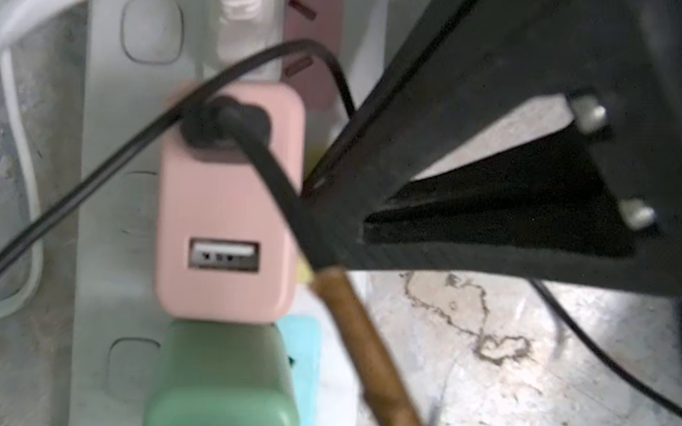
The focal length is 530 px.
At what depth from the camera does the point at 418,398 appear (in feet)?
0.574

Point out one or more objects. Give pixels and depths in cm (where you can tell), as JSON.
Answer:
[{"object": "pink adapter", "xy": [227, 214], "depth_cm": 9.1}, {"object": "power strip", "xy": [117, 230]}]

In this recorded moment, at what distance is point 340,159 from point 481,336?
86mm

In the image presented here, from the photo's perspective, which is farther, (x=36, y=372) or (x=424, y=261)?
(x=36, y=372)

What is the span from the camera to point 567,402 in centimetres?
18.3

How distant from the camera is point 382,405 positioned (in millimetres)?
68

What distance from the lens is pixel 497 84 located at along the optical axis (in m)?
0.090

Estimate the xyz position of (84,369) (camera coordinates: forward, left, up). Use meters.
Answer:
(0.133, 0.070, -0.041)

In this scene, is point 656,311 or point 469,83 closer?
point 469,83

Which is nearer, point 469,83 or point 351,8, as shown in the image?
point 469,83

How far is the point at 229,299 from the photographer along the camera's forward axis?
0.092 metres

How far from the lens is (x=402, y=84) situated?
0.360 ft

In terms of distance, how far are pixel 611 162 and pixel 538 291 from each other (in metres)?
0.092

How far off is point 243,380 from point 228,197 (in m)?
0.030

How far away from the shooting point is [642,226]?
10.1 centimetres

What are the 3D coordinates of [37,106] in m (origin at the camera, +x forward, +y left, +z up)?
(0.150, 0.095, 0.032)

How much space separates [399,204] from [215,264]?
0.050 metres

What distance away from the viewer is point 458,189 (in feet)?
0.404
